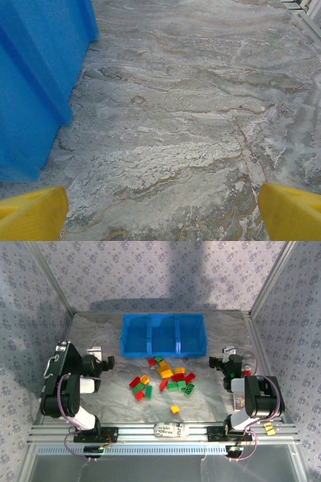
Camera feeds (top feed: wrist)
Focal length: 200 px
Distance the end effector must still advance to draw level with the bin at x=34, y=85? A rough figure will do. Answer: 6 cm.
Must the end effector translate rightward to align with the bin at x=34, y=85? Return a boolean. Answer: False
